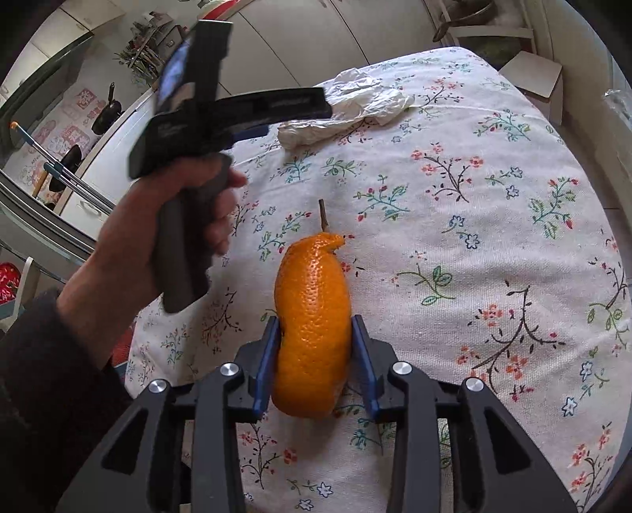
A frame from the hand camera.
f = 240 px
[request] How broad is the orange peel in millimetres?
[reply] 34 millimetres
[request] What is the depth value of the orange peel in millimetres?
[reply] 104 millimetres
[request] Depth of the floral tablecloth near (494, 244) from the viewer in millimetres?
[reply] 103 millimetres
